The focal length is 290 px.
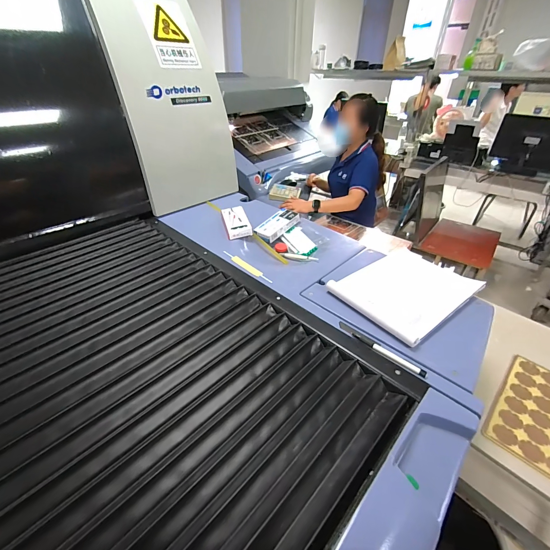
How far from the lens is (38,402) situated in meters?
0.448

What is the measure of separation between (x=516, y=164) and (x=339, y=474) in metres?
2.559

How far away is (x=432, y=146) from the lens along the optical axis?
2275 millimetres

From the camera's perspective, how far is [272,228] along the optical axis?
0.894m

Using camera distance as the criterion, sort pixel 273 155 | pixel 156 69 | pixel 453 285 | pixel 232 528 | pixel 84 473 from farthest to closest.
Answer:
pixel 273 155
pixel 156 69
pixel 453 285
pixel 84 473
pixel 232 528

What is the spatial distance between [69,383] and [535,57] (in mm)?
2772

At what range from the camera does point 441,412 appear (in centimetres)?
44.1

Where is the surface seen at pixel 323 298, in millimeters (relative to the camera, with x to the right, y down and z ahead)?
(108, 52, 652)

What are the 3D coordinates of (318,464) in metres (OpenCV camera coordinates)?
(0.059, 0.258, 0.398)

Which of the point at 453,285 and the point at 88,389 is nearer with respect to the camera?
the point at 88,389

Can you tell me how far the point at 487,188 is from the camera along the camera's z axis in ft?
6.835

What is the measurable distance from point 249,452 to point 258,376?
0.121m

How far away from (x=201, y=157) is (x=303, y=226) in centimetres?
45.1

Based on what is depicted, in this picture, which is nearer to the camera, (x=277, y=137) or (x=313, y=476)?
(x=313, y=476)

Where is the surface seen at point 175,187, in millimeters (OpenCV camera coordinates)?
(-342, -303, 1007)

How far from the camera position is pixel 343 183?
163.3 centimetres

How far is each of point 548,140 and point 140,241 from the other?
2.521 m

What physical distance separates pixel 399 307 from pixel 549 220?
7.181 feet

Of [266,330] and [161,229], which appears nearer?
[266,330]

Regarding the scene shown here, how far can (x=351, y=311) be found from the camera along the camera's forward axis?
2.029 ft

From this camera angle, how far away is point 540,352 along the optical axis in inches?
33.12

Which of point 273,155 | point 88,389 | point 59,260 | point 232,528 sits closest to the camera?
point 232,528

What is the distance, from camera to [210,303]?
64.6 centimetres
